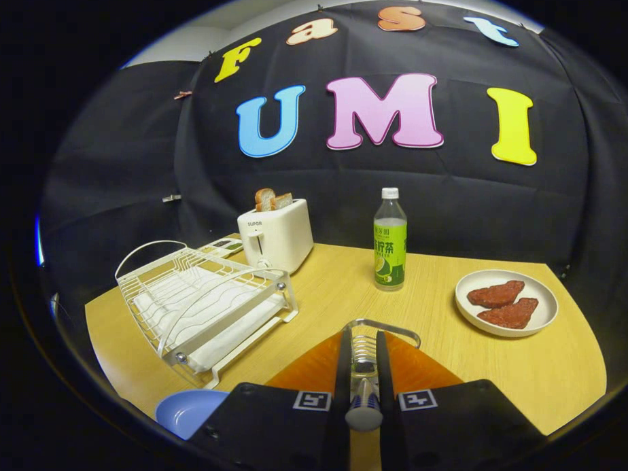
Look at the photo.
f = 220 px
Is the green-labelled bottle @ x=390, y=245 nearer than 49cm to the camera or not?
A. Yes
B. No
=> A
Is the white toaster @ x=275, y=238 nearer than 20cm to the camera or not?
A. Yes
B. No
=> B
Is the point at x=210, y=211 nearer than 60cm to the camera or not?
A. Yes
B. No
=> B
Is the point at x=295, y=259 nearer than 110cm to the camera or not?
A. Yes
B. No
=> A
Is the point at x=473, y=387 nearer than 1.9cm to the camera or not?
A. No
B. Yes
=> A
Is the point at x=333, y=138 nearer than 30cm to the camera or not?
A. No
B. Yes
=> A
